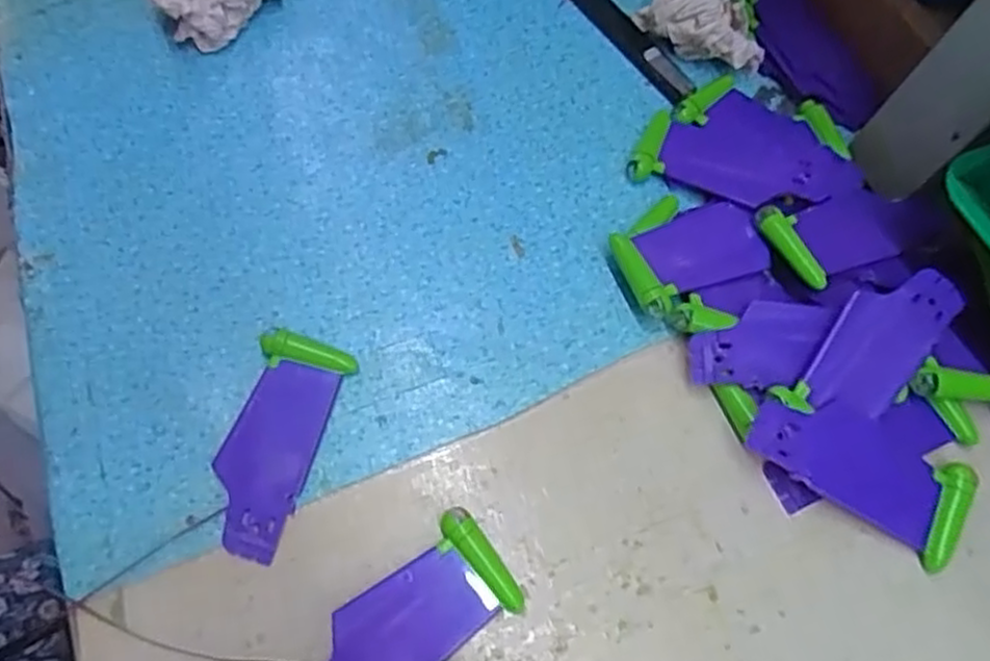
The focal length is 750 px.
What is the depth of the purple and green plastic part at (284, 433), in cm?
31.7
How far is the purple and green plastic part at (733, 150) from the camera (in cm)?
38.0
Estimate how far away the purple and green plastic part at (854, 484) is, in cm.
30.4
